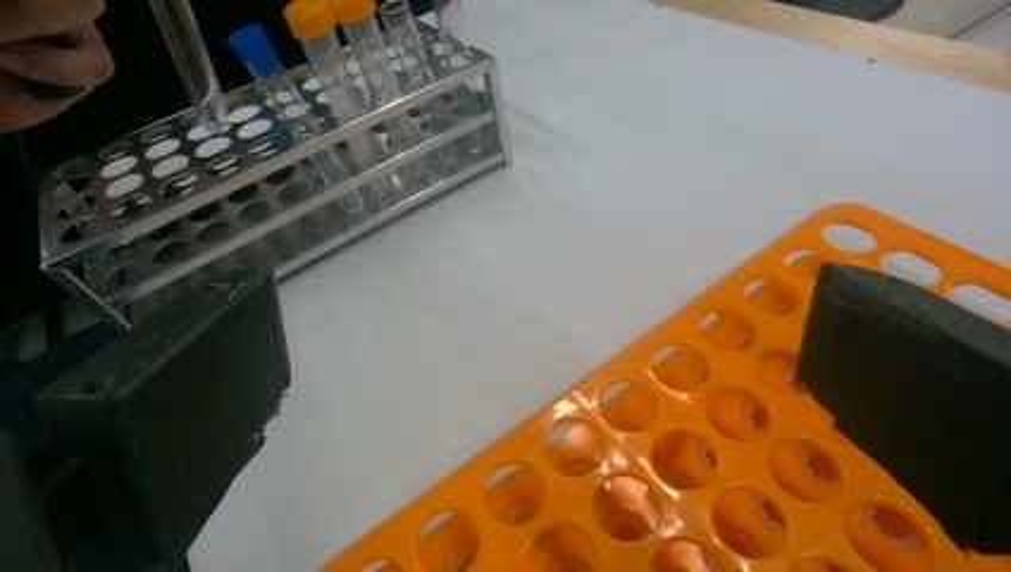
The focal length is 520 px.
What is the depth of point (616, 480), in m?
0.148
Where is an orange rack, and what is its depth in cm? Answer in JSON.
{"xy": [683, 470], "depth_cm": 14.9}
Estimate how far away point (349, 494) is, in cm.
20.7
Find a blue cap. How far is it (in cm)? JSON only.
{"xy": [251, 44], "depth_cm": 23.6}
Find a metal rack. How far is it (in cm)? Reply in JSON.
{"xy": [191, 203], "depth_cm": 24.7}
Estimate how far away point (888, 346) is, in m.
0.070
